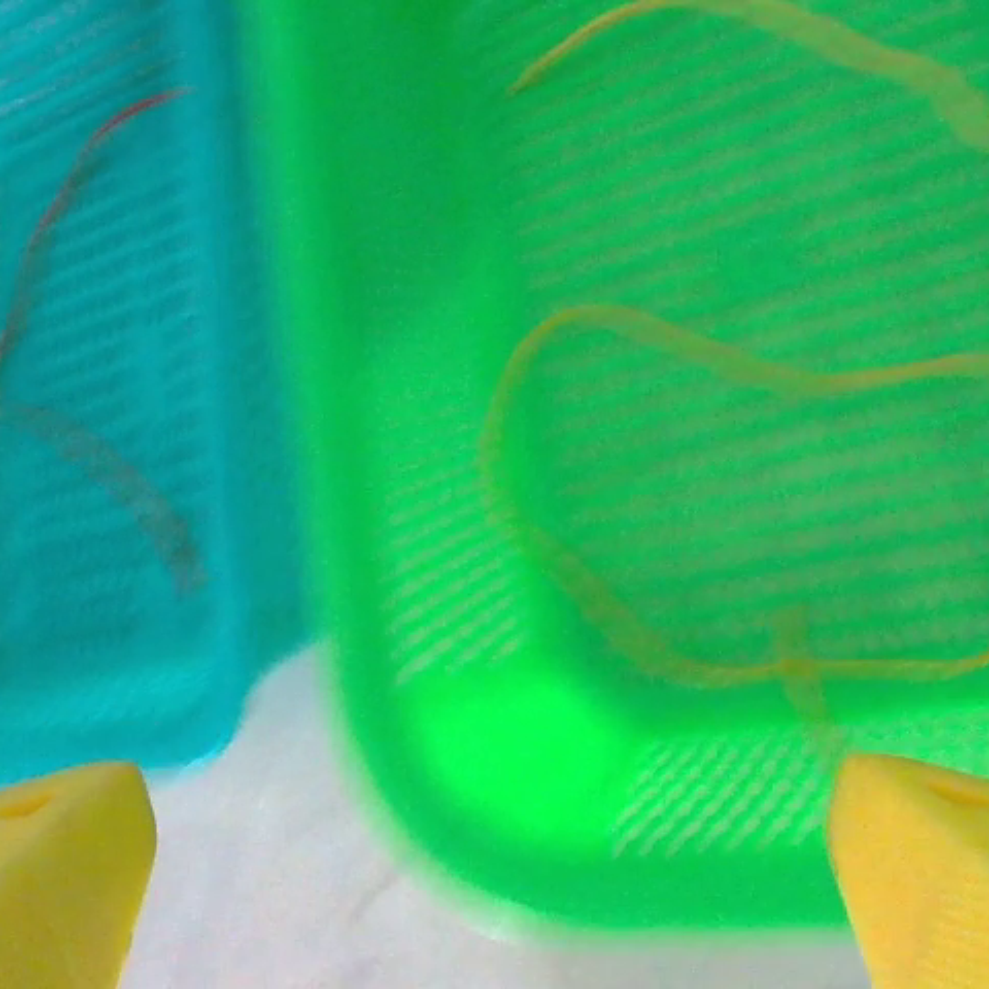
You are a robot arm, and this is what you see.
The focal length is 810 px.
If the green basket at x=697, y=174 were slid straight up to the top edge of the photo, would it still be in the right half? Yes.
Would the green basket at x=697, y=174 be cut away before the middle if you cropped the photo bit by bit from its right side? Yes.
